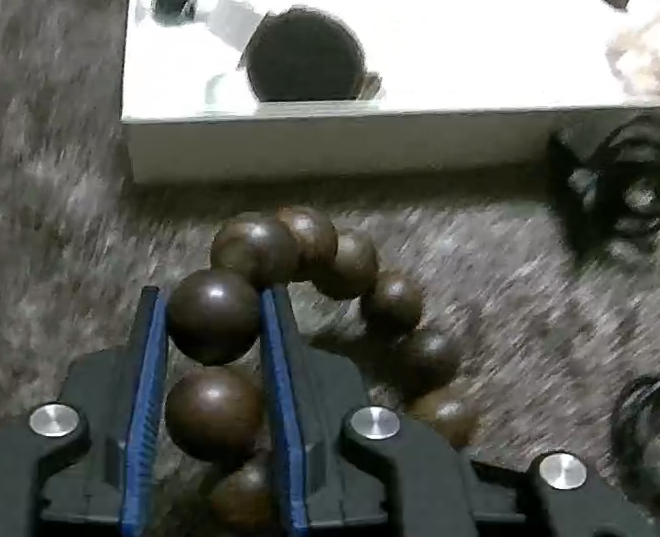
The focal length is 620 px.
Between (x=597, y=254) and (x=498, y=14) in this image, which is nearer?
(x=597, y=254)

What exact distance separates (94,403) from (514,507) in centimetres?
6.1

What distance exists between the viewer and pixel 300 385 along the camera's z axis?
0.091m

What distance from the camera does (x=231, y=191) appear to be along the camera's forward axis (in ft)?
0.708

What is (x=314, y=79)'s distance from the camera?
0.205 m

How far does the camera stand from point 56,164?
21.1cm

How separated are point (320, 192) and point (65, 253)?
9.1 cm

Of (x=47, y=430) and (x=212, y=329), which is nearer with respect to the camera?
(x=47, y=430)

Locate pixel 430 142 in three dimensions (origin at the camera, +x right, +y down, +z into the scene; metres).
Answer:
(0.037, -0.044, 0.216)

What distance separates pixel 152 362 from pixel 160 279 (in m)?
0.100

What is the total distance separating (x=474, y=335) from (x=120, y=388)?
132 millimetres

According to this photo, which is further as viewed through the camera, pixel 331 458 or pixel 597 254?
pixel 597 254

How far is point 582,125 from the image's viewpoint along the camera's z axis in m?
0.223

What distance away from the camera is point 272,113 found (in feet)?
0.633

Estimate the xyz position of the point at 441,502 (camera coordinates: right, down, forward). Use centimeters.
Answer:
(1.4, 2.9, 7.1)

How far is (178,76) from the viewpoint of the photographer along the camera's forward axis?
24.7cm

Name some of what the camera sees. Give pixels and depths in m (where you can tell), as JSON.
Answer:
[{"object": "white tray", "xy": [452, 127], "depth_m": 0.212}, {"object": "brown wooden bead bracelet", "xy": [377, 303]}]

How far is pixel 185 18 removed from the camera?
0.270m
